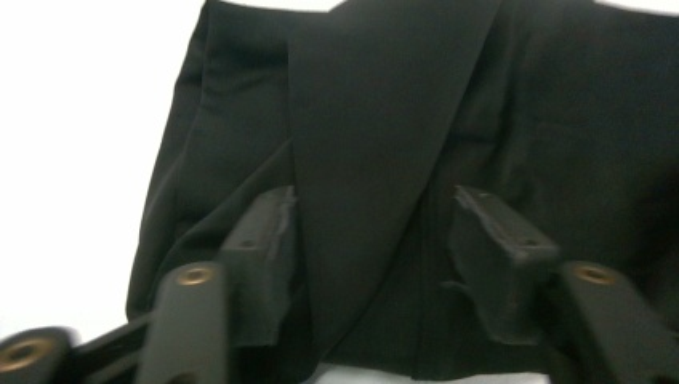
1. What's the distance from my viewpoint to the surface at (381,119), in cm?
17.1 centimeters.
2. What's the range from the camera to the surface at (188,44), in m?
0.166 meters.
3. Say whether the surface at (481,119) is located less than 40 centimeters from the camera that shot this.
Yes.
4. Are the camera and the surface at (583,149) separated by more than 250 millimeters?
No.
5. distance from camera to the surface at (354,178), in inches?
6.5 inches.
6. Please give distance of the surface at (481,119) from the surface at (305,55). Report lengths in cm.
9.9 centimeters.
